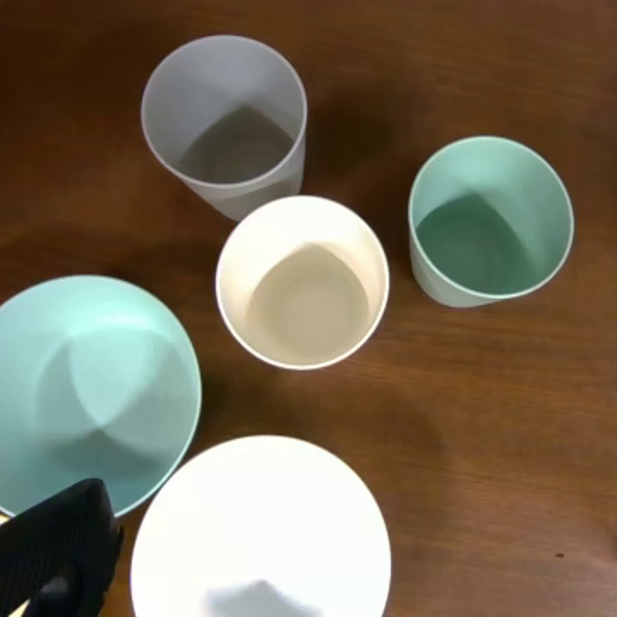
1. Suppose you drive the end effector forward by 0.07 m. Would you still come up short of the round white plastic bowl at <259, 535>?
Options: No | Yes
Yes
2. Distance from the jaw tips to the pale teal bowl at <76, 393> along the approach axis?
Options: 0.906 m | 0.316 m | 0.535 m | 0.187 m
0.187 m
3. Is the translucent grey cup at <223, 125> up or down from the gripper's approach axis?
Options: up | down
up
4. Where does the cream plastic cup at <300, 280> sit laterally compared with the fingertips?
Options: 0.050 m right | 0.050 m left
0.050 m left
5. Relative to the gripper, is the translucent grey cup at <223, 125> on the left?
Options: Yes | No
Yes
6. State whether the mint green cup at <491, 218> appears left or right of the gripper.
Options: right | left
right
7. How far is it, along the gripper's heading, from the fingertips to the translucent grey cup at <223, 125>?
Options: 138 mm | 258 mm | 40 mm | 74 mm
258 mm
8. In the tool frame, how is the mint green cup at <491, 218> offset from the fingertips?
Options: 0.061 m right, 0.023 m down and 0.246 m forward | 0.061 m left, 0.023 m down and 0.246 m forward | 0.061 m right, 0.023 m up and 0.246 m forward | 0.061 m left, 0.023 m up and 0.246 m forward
0.061 m right, 0.023 m down and 0.246 m forward
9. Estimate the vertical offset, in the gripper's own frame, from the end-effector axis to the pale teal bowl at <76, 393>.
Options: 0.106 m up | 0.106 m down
0.106 m down
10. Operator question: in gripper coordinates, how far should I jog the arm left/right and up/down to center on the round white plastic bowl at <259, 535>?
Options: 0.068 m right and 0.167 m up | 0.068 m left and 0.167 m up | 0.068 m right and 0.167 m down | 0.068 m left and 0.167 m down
0.068 m left and 0.167 m down
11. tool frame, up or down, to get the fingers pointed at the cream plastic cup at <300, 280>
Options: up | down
down
